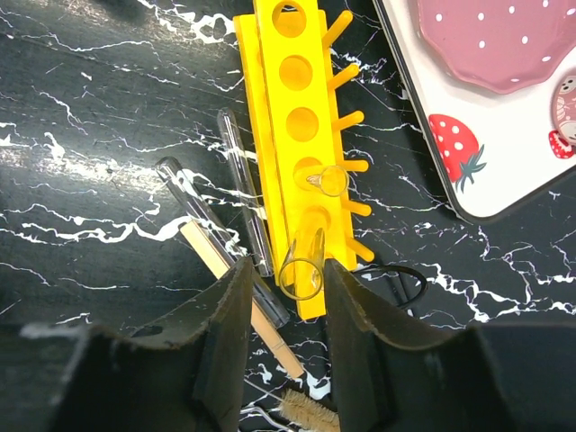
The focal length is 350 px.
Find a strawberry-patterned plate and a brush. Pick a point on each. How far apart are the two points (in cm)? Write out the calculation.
Strawberry-patterned plate: pixel (499, 146), depth ≈ 36.2 cm
Brush: pixel (302, 411), depth ≈ 33.9 cm
Gap in the image plane ≈ 33.2 cm
Depth gap = 36.2 - 33.9 = 2.3 cm
Straight-line distance = √(gap in the image plane² + depth gap²) = √(33.2² + 2.3²) = 33.3 cm
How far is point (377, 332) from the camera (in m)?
0.07
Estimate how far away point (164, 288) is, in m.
0.31
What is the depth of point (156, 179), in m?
0.29
